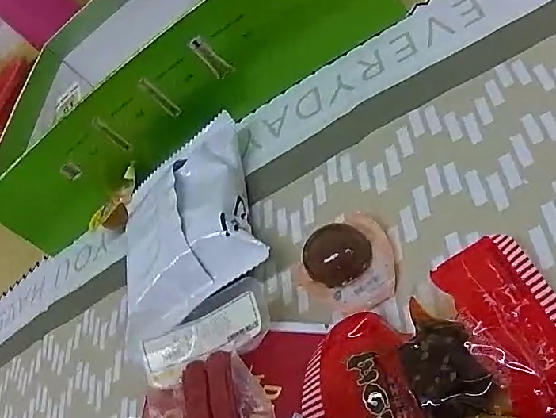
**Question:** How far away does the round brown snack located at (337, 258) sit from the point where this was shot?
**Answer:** Its depth is about 20.8 cm.

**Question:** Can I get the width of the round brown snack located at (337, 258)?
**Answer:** My estimate is 2.5 cm.

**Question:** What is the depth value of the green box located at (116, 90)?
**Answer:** Estimated at 27.4 cm.

